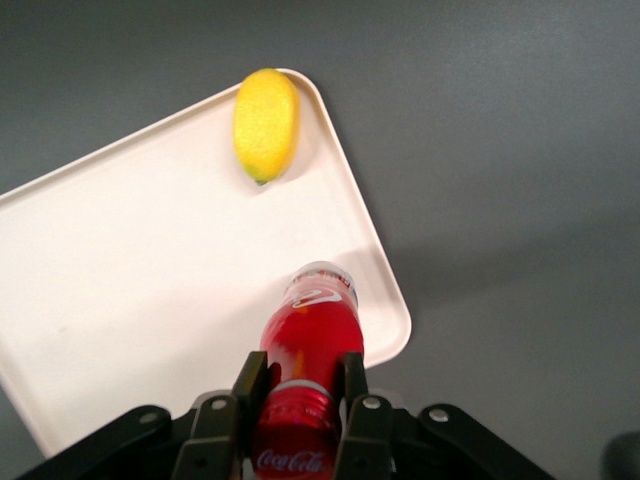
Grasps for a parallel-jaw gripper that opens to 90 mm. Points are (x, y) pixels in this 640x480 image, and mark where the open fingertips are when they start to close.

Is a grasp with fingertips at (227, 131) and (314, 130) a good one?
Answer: Yes

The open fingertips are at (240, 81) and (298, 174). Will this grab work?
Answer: Yes

